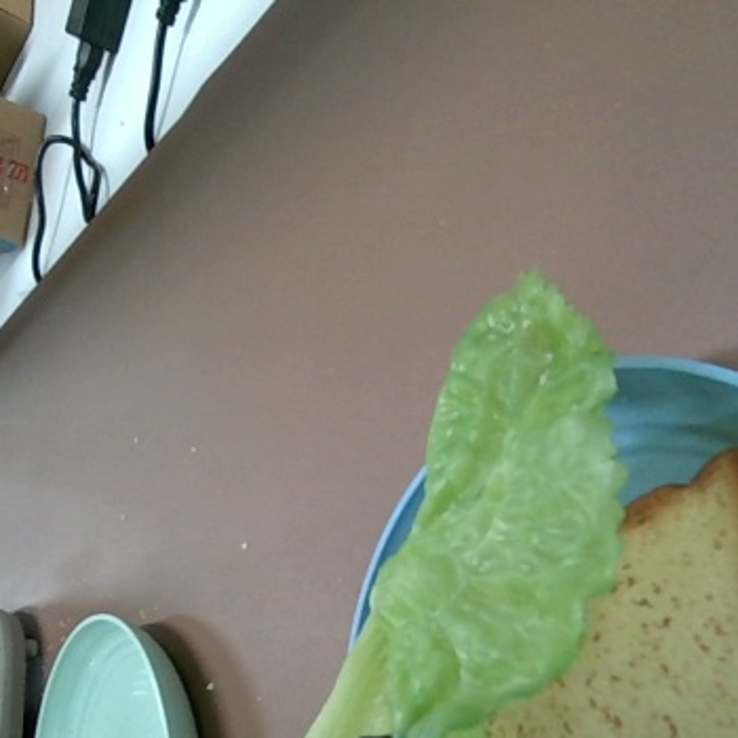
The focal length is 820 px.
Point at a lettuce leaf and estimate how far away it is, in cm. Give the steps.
Pixel: (479, 599)
Opposite edges: (402, 542), (583, 612)
Size in pixels = √((583 − 402)² + (612 − 542)²) = 194 px
Real size ≈ 3.5 cm
Depth = focal length × real size / size in pixels = 820 × 3.5 / 194 = 14.8 cm
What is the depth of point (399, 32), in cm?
34.7
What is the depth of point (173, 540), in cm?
44.4
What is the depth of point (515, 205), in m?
0.28
